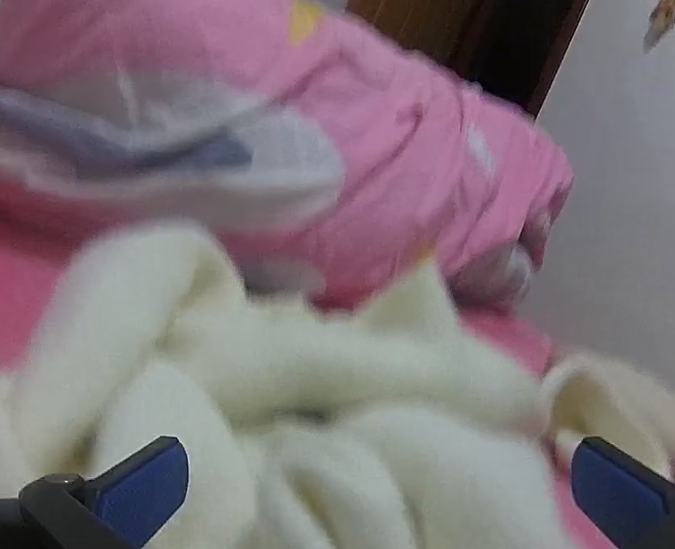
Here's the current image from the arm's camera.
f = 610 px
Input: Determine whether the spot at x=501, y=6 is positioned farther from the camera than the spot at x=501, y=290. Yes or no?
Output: yes
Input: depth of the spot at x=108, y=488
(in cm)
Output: about 10cm
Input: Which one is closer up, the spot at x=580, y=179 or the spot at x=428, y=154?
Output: the spot at x=428, y=154
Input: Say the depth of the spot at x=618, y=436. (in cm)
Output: about 48cm
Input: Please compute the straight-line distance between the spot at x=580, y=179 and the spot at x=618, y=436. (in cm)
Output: about 162cm
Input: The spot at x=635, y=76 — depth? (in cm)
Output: about 181cm
